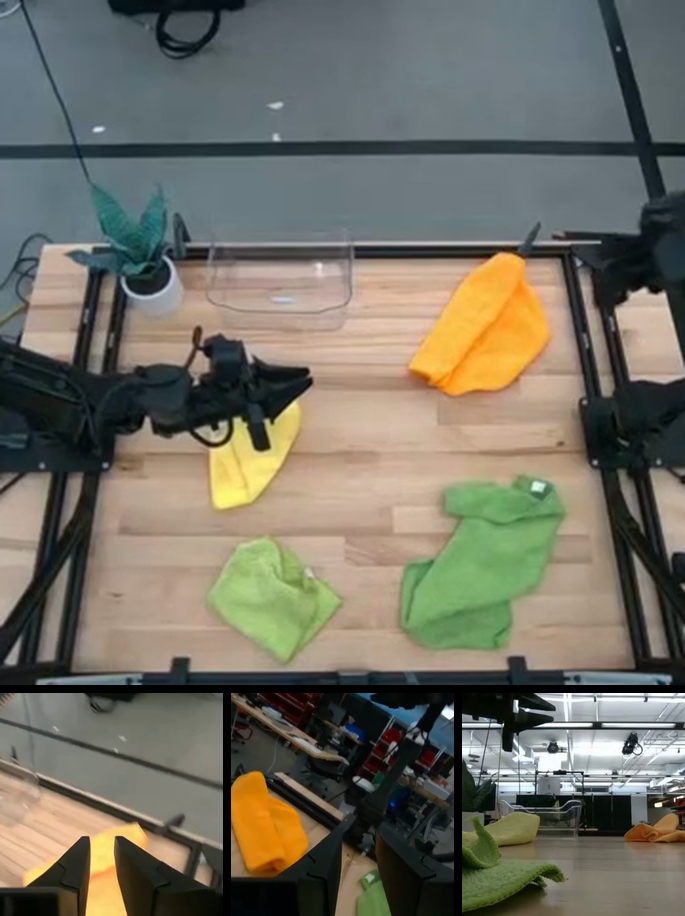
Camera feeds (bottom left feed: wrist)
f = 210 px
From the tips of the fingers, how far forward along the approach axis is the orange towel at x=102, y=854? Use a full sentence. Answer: For the fingertips to be even with the orange towel at x=102, y=854, the arm must advance 31.0 cm.
